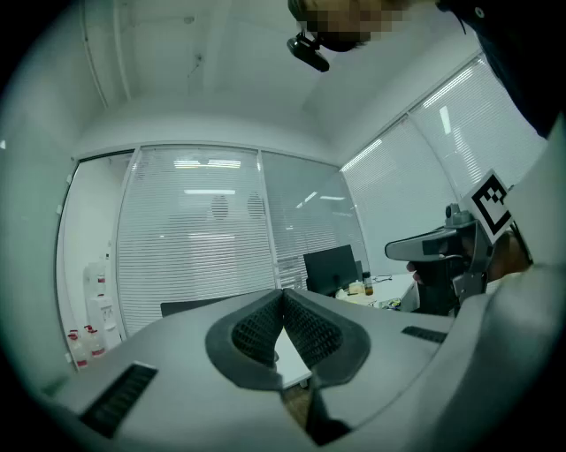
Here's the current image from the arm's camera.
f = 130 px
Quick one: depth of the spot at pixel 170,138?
Somewhere near 1.102 meters.

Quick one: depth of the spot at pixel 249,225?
Somewhere near 1.220 meters.

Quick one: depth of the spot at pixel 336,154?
Somewhere near 2.163 meters.

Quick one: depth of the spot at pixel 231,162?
Somewhere near 1.347 meters.

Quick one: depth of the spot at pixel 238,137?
Somewhere near 1.449 meters.

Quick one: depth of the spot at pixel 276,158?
Somewhere near 1.594 meters.

